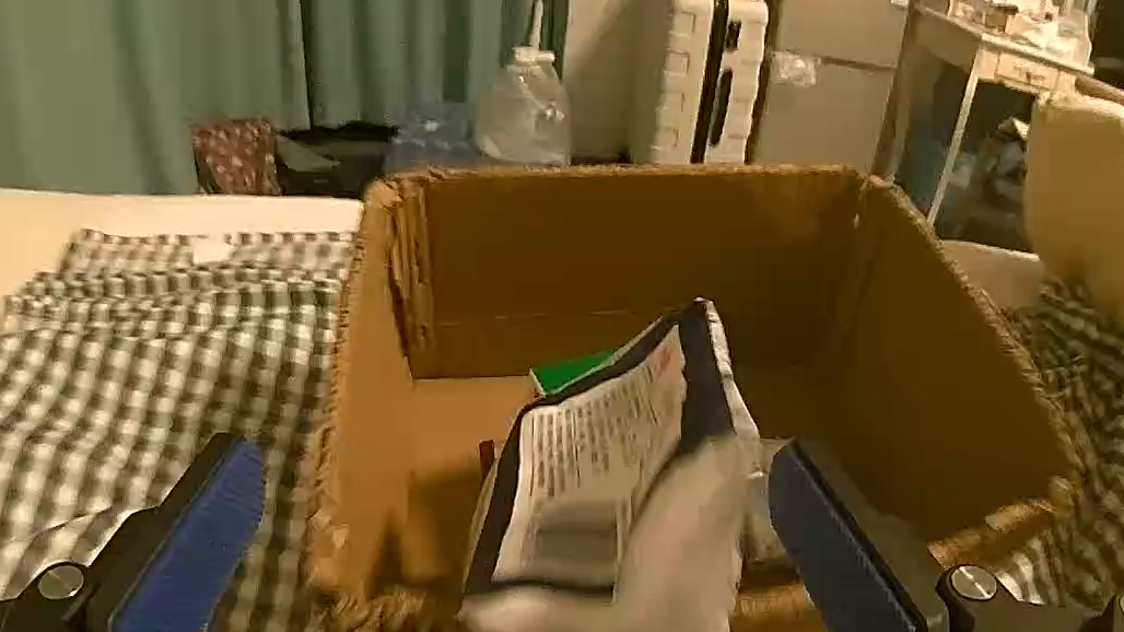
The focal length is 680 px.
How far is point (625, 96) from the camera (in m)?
2.089
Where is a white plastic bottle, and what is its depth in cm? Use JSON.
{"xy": [526, 112], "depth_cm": 158.8}
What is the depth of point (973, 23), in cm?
157.8
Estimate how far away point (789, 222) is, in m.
0.363
